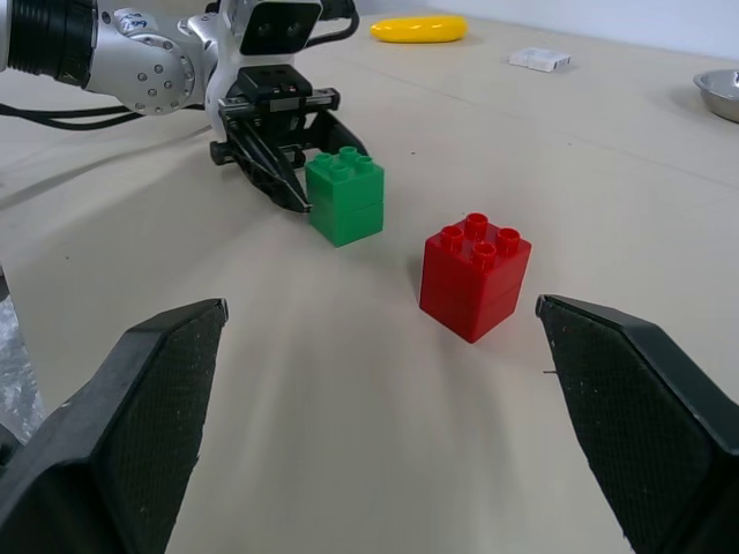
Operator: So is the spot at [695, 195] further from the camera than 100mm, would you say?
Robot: Yes.
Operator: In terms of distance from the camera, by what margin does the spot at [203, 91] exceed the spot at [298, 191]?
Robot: 71mm.
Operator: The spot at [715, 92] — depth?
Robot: 404mm.
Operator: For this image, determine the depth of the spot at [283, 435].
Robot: 157mm.
